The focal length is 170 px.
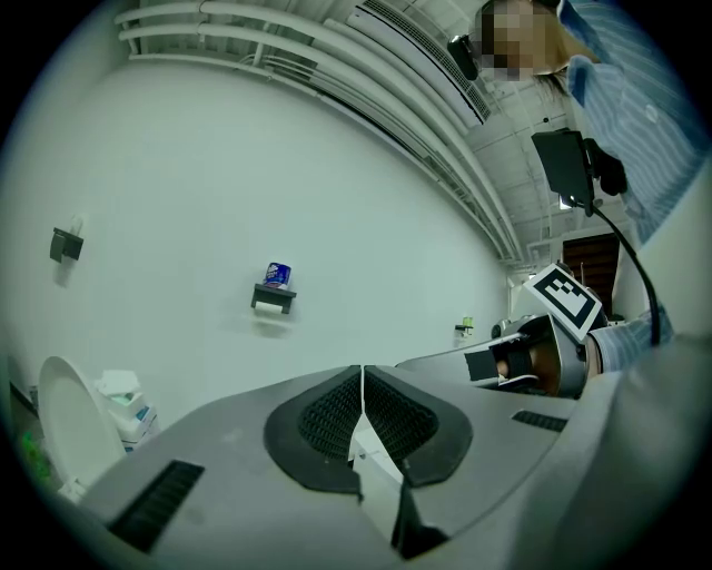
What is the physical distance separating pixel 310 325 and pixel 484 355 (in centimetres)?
77.2

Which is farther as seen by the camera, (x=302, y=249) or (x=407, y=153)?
(x=407, y=153)

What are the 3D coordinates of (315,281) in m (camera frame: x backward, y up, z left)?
(-0.813, 0.013, 0.217)

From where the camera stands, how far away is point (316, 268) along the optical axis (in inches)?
32.32

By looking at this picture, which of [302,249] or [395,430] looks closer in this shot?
[395,430]

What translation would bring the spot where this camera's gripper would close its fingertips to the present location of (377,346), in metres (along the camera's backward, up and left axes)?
(-0.873, -0.331, -0.104)

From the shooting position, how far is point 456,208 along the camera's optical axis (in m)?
1.916

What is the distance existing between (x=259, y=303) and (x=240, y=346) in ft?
0.736

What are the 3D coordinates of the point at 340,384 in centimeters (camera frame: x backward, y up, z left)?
(-8.4, -5.5, 1.0)

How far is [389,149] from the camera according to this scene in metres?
1.279

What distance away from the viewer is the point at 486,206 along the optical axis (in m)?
1.696

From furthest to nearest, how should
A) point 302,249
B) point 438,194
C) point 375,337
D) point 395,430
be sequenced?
point 438,194 → point 375,337 → point 302,249 → point 395,430

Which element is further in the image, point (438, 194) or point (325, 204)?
point (438, 194)

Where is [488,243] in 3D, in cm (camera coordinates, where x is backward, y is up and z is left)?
(-264.7, 75.9, -242.2)

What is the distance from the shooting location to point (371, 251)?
1.025 meters

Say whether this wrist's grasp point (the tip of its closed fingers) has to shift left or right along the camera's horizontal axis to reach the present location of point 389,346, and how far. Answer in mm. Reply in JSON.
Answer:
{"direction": "right", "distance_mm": 189}

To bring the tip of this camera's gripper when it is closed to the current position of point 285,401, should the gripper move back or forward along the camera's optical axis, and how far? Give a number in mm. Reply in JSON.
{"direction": "back", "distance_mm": 51}

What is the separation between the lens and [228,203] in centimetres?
60.4

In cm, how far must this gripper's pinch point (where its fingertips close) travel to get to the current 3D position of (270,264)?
65.9

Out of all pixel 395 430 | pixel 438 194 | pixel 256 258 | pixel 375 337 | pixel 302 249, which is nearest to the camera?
pixel 395 430

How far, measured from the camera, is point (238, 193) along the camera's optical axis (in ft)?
2.064

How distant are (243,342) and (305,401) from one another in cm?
73.8

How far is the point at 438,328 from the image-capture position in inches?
54.00

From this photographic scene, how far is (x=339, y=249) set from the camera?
0.906 metres

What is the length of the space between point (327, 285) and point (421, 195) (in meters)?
1.282

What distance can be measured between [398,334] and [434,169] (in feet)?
5.750

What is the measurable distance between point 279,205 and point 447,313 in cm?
158.7
